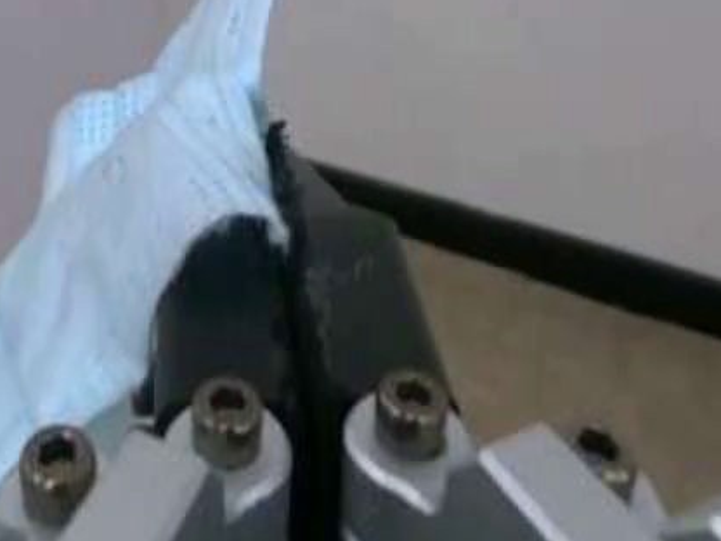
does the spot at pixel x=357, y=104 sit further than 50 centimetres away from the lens Yes
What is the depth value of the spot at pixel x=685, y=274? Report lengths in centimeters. 93.8 centimetres
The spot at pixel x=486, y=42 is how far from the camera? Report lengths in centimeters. 92.4 centimetres
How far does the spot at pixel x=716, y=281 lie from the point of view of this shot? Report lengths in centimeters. 93.3 centimetres
